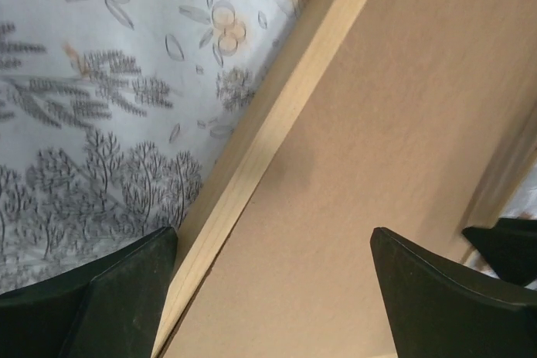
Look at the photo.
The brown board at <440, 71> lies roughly 16 cm from the fingertips.
